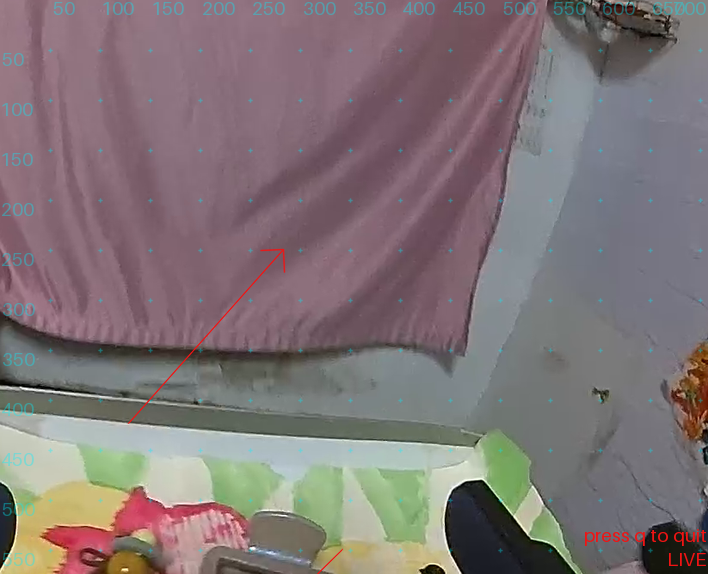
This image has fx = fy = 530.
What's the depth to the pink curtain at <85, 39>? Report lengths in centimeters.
Relative to the camera, the pink curtain at <85, 39> sits at a depth of 84.4 centimetres.
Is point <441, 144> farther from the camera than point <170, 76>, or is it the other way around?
Checking point <441, 144> against point <170, 76>, the farther from the camera turns out to be point <441, 144>.
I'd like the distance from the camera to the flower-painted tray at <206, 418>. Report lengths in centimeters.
The estimated depth of the flower-painted tray at <206, 418> from the camera is 28.7 centimetres.
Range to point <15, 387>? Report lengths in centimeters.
Point <15, 387> appears at a camera distance of 23.6 centimetres.
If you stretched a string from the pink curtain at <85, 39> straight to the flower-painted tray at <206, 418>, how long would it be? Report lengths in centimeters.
The estimated distance from the flower-painted tray at <206, 418> to the pink curtain at <85, 39> is 89.1 centimetres.
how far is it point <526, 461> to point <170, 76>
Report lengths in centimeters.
The 3D distance between point <526, 461> and point <170, 76> comes to 91.6 centimetres.
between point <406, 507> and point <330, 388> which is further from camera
Between point <406, 507> and point <330, 388>, the object deeper in the scene is point <330, 388>.
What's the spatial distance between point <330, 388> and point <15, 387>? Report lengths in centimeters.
The estimated distance from point <15, 387> to point <330, 388> is 111.9 centimetres.
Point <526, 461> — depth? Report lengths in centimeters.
Looking through the camera, point <526, 461> is about 32.6 centimetres away.
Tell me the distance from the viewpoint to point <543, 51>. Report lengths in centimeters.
The distance between the camera and point <543, 51> comes out to 113.7 centimetres.
